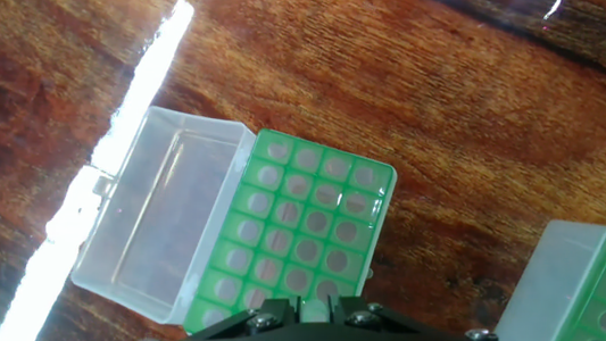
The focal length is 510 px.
Input: Quick check: how far is pixel (22, 186) from pixel (17, 11) (cm)? No need to be exact. Write numbers in words.
Output: Sixteen centimetres.
Input: Which one is farther, camera-wise: pixel (455, 213) or pixel (106, 83)?
Output: Pixel (106, 83).
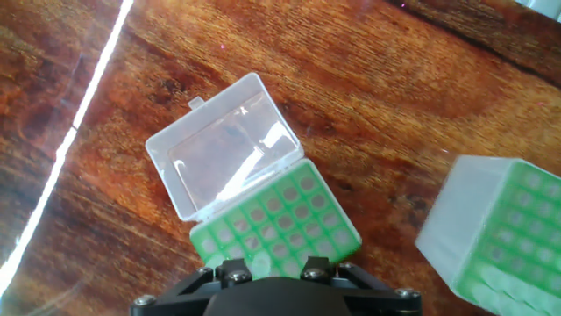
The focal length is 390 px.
Input: Quick check: how far is pixel (251, 29) from pixel (188, 105) (cm)? No need to be exact. Write numbers in words.
Output: Twelve centimetres.
Input: Which one is farther, camera-wise: pixel (285, 176) or pixel (413, 46)?
Output: Pixel (413, 46).
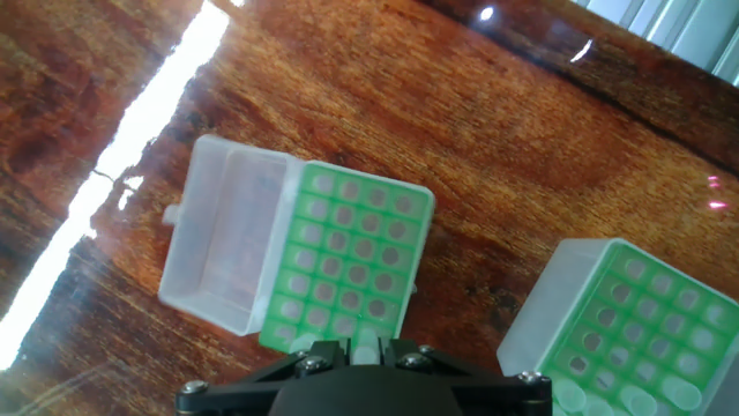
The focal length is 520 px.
Input: Quick check: how far is pixel (485, 98) from pixel (68, 266) (cm)? No need to be exact. Write numbers in words.
Output: Forty-one centimetres.
Input: Which one is farther, camera-wise: pixel (485, 98) or pixel (528, 326)?
Output: Pixel (485, 98).
